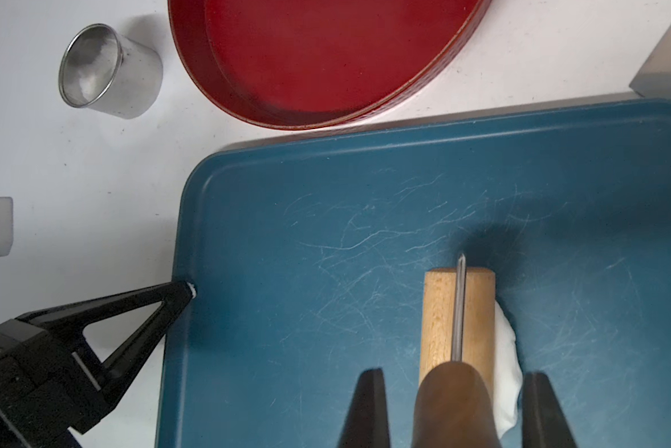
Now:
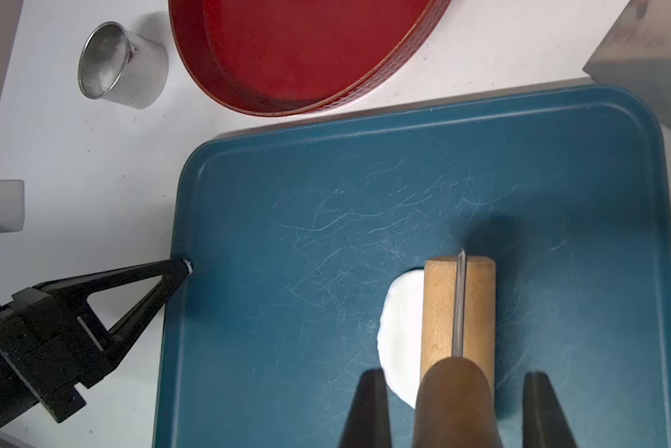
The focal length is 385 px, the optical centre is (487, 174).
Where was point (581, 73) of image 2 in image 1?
[627, 88]
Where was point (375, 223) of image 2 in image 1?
[410, 242]
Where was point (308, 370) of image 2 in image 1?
[336, 402]
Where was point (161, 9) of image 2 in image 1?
[154, 12]
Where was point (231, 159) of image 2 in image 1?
[241, 174]
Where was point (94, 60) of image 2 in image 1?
[74, 64]
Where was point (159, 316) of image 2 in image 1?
[159, 347]
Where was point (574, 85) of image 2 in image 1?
[622, 100]
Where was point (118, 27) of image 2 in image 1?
[107, 29]
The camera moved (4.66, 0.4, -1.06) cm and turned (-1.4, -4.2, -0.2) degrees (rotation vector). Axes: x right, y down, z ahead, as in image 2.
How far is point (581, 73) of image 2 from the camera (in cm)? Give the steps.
Match in image 1: (627, 88)
Lens distortion: small, but non-square pixels can throw off triangulation
Depth by eye: about 24.2 cm
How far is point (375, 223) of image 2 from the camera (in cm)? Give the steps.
Match in image 1: (410, 242)
Lens distortion: small
Without the rotation = (410, 242) rotated by (1.4, 4.2, 0.2) degrees = (439, 231)
Disparity in x = 439 - 375 = 64 px
Pixels from centre = 439 - 487 = -48 px
Depth = (focal length * move right - pixels from centre * move ahead) / disparity = (385 * 4.66 - (-48) * (-1.06)) / 64 = (1794.1 - 50.88) / 64 = 1743.22 / 64 = 27.2 cm
